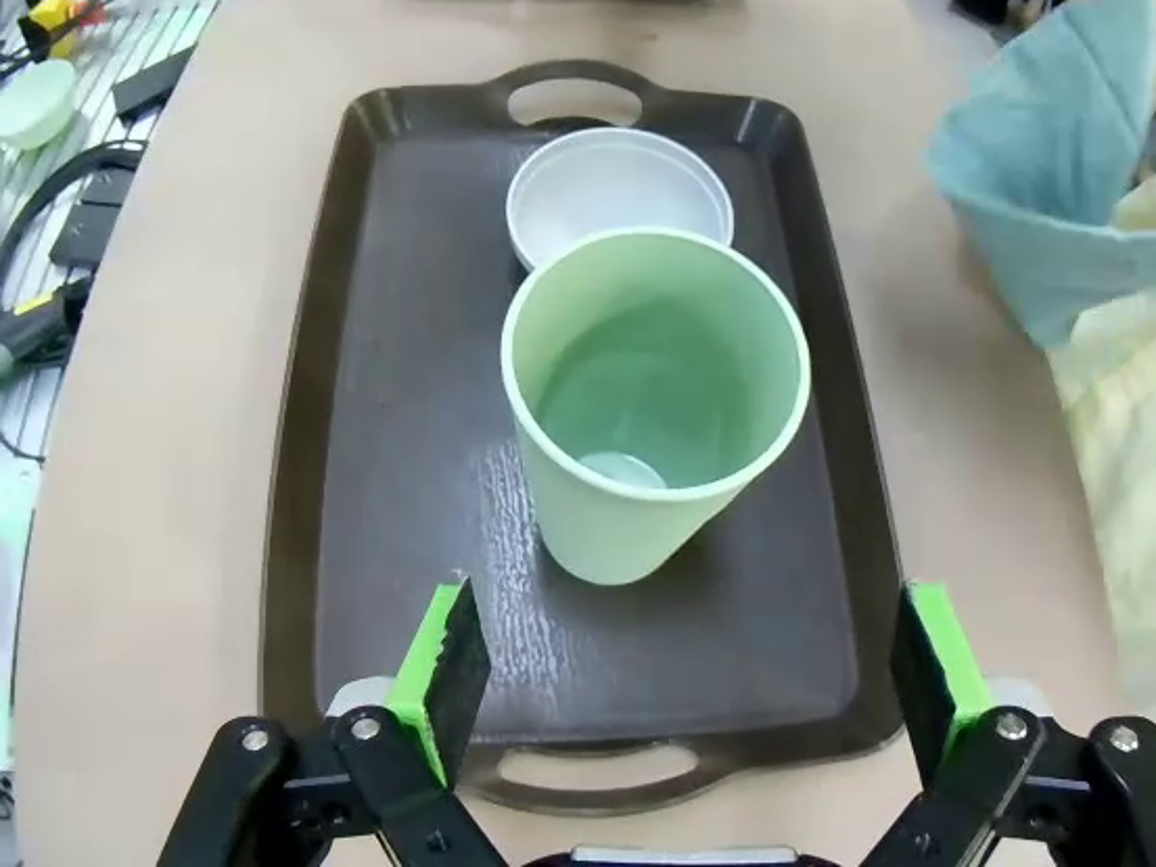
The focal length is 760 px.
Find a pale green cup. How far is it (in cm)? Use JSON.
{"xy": [653, 349], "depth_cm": 28.3}
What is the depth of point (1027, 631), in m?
0.360
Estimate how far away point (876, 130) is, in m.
0.513
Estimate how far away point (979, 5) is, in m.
2.159
